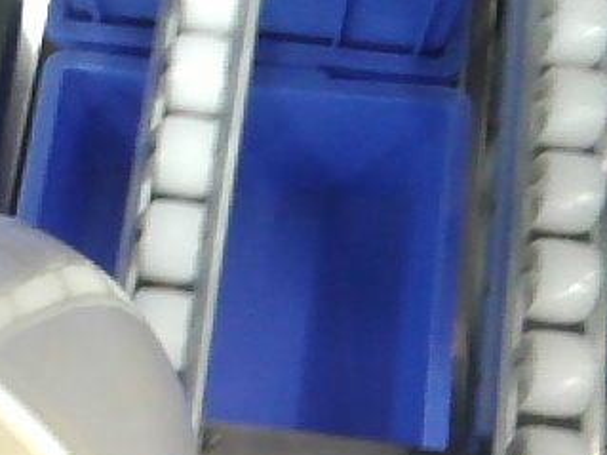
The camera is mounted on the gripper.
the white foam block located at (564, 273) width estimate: 1.1 inches.
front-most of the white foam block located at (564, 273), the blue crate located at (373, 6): The white foam block.
